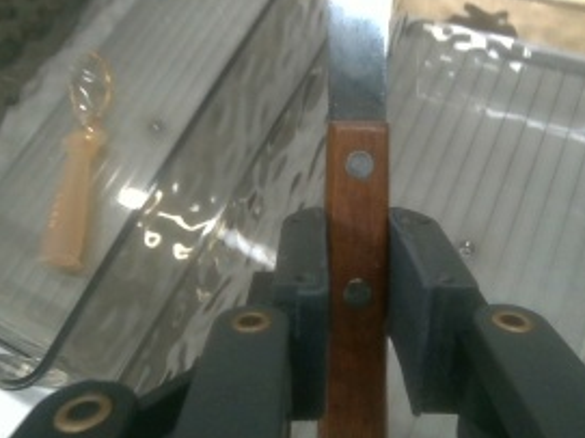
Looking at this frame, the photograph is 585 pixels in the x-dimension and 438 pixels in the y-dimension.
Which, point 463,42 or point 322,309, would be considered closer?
point 322,309

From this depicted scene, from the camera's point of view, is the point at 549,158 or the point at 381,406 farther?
the point at 549,158

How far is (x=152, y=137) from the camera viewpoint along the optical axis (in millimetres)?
270

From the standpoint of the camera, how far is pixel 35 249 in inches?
10.01

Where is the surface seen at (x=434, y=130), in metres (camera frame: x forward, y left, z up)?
(0.239, -0.074, 0.046)

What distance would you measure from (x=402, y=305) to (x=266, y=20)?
15.1cm

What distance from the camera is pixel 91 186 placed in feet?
0.862

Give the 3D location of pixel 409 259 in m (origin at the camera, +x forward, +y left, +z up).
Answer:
(0.076, -0.019, -0.007)

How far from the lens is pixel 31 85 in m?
0.277

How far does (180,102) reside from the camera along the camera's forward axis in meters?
0.277

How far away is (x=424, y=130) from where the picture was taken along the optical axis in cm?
24.0

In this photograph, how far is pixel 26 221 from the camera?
0.263m

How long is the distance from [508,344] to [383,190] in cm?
3.4

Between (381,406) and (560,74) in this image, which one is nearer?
(381,406)

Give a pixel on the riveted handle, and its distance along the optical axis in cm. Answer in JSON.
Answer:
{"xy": [355, 279], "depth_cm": 8.5}

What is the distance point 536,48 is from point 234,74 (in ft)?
0.562

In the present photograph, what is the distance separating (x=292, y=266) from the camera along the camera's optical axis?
0.246ft

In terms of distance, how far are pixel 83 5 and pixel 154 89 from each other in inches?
2.78
